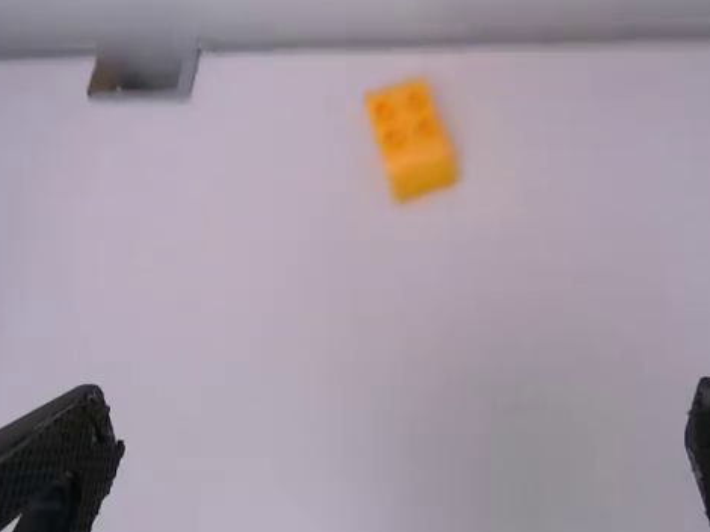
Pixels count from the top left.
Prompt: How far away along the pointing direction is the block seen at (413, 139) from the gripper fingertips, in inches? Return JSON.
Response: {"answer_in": 7.9}

